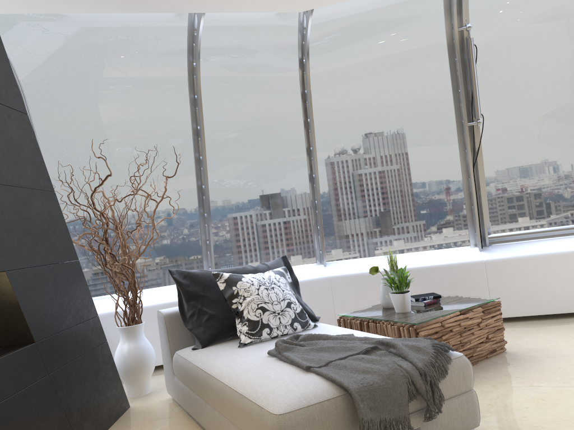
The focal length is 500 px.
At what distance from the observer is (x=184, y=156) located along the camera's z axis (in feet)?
16.5

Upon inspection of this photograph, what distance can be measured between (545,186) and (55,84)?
4.83 metres

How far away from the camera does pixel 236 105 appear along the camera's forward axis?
509 centimetres

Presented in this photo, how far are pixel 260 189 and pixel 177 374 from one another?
2.40 metres

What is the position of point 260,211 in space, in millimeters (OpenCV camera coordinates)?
(-285, -40, 5430)

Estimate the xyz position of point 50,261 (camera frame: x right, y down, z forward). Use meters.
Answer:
(-1.38, 0.27, 2.89)

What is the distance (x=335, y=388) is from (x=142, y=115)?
3.49 m

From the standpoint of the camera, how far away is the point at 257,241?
18.0 feet

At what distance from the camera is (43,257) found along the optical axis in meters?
2.82

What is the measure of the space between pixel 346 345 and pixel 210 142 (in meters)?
3.00

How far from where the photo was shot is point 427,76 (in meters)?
4.98

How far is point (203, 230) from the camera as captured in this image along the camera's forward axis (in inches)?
207

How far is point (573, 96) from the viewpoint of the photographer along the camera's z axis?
4749 mm

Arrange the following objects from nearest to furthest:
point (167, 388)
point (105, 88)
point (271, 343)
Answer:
point (271, 343) → point (167, 388) → point (105, 88)

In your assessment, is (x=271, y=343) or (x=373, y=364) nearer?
(x=373, y=364)

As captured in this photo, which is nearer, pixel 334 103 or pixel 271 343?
pixel 271 343

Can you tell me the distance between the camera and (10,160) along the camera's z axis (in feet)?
8.62

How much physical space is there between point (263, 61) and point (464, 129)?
2.10 metres

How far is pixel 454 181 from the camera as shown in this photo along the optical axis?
5.22m

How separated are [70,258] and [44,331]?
1.81ft

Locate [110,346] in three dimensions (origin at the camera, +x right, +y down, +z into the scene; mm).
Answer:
(-1642, 1220, 4614)

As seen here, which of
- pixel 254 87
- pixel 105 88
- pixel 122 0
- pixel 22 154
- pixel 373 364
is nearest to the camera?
pixel 373 364

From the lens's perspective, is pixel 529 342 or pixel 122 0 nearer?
pixel 122 0
